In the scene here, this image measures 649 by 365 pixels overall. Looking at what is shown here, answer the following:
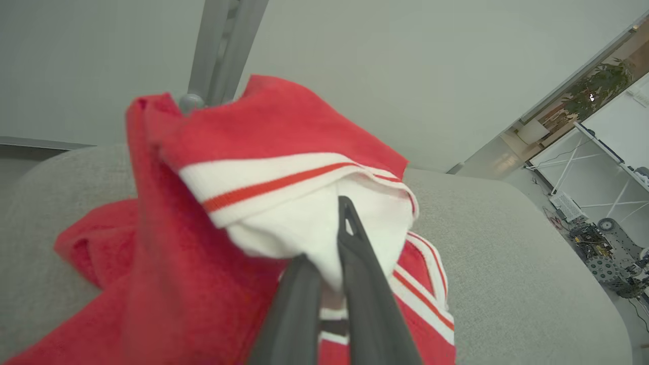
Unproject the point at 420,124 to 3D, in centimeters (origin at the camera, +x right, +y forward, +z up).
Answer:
(28.9, 74.8, 17.2)

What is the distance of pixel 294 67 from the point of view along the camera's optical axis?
0.48 metres

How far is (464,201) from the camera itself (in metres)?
0.45

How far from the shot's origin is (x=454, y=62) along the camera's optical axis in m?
0.59

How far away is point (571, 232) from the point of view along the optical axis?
78.05 inches

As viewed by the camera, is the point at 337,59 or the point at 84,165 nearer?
the point at 84,165

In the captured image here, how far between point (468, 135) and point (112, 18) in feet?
3.30

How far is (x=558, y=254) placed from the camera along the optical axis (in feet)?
1.69

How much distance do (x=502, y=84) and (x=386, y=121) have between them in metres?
0.38

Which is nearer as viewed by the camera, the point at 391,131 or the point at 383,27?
the point at 383,27

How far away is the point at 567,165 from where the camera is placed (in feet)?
8.43

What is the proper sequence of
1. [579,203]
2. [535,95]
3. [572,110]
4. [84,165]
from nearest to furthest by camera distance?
[84,165]
[535,95]
[579,203]
[572,110]

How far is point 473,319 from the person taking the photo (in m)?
0.25

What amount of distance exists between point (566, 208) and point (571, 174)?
0.42 meters

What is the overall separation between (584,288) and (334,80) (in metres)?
0.67

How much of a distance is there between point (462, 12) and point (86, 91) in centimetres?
70.1

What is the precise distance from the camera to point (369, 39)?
479mm

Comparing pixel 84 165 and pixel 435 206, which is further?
pixel 435 206

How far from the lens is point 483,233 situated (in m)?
0.39

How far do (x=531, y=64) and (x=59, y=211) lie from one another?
1.01m

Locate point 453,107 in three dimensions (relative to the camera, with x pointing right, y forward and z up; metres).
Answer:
(0.385, 0.737, 0.221)

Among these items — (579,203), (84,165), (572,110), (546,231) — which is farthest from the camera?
(572,110)

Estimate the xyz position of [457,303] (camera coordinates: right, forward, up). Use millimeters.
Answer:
(138, 254, -127)
